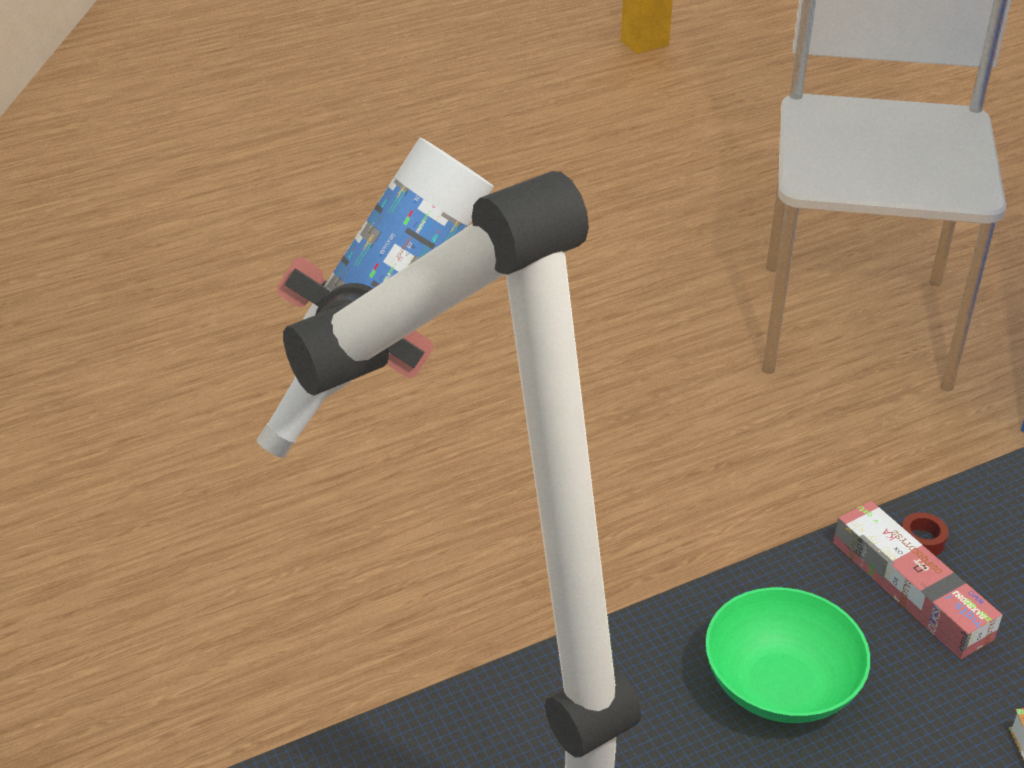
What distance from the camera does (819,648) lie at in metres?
1.44

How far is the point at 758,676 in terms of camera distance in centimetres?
142.1

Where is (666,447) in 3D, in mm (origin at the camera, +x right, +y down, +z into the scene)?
(317, 130, 2997)

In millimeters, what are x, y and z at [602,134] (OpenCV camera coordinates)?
(244, -672, 3939)

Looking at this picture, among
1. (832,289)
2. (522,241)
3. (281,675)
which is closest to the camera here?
(522,241)

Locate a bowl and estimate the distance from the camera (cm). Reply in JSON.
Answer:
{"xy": [787, 654], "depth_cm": 144.1}

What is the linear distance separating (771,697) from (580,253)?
2.21m

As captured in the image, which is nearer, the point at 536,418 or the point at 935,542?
the point at 536,418

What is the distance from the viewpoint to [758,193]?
371.7cm

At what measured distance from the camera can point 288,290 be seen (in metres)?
1.20

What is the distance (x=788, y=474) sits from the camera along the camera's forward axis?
293.6 centimetres

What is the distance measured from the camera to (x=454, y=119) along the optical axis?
400.0 centimetres

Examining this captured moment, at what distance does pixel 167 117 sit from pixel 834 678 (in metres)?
3.06

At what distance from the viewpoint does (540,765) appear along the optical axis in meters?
1.35

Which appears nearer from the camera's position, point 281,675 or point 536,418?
point 536,418

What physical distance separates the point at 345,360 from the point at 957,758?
2.368ft

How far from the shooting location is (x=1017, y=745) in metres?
1.36

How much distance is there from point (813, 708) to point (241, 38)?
3.44 m
